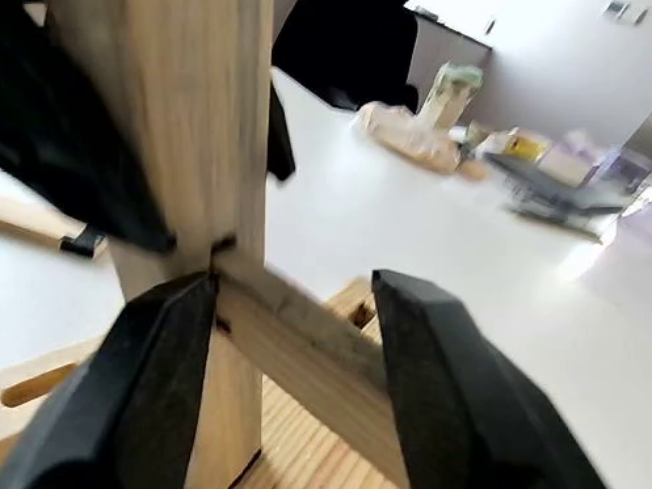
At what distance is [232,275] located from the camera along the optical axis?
3.90 inches

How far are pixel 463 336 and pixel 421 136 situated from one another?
0.566 m

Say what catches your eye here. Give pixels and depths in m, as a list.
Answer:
- crossbar (308, 365): 0.093 m
- tilted leg (179, 79): 0.078 m

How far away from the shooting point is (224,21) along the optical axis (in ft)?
0.263

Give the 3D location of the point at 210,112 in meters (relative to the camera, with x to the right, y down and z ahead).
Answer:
(-0.025, -0.028, 0.086)

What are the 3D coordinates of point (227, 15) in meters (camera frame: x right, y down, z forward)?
(-0.020, -0.045, 0.080)

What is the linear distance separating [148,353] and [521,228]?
0.482 meters

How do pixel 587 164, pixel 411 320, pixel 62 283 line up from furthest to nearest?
pixel 587 164, pixel 62 283, pixel 411 320

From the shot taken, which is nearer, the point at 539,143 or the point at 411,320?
the point at 411,320

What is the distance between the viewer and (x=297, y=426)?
16.1 centimetres

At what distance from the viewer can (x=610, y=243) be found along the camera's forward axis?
1.741ft

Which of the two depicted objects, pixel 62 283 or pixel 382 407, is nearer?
pixel 382 407

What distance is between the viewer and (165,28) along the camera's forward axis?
73 millimetres

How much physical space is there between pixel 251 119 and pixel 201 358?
0.056 m

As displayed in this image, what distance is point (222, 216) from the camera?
0.100 metres

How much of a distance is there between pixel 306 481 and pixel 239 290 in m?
0.091

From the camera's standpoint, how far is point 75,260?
0.222m

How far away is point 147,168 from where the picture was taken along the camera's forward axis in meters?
0.083
